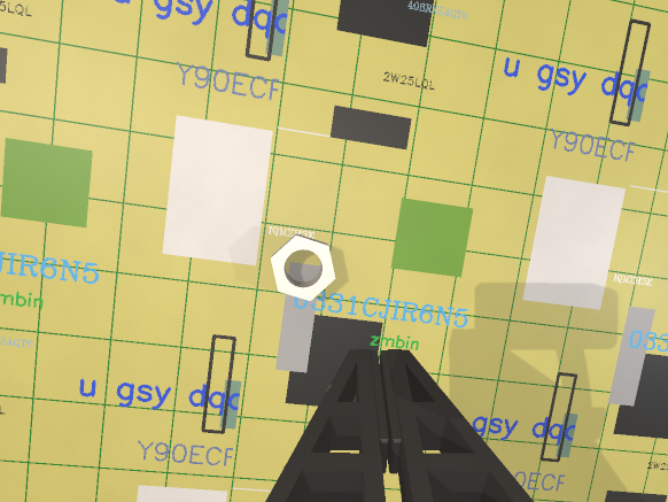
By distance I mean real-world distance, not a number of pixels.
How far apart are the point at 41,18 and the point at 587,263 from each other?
33.8cm

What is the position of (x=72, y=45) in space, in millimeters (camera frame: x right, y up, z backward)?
(-137, 108, -211)

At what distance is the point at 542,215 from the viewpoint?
0.799 ft

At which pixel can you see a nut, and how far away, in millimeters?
[303,286], 220 millimeters

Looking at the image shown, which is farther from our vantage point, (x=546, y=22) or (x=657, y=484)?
(x=657, y=484)

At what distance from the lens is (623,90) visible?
0.240m

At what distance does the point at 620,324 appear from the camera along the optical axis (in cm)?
25.6

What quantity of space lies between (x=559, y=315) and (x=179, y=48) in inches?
10.73

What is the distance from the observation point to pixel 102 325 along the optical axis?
0.227 meters

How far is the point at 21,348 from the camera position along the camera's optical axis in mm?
224

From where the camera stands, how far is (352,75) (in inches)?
8.85

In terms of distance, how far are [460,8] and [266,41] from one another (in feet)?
0.364

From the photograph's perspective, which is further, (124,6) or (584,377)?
(584,377)

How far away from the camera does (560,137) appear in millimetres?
239

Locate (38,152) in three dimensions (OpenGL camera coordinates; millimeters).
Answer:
(-158, 53, -214)

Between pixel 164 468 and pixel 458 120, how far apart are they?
0.270 metres

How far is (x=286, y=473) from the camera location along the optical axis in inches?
2.80
